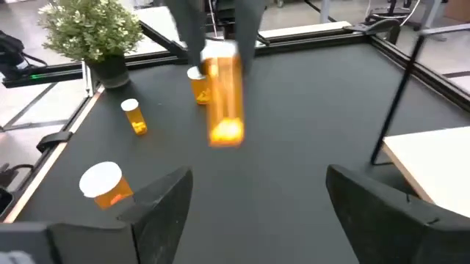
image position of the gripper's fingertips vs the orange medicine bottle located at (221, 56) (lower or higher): lower
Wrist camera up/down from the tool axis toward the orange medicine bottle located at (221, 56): up
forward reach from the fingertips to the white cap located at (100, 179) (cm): 14.4
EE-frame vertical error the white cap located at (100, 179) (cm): 9.2 down
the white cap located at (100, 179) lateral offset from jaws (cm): 17.0 left
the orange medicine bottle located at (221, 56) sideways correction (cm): 2.0 left
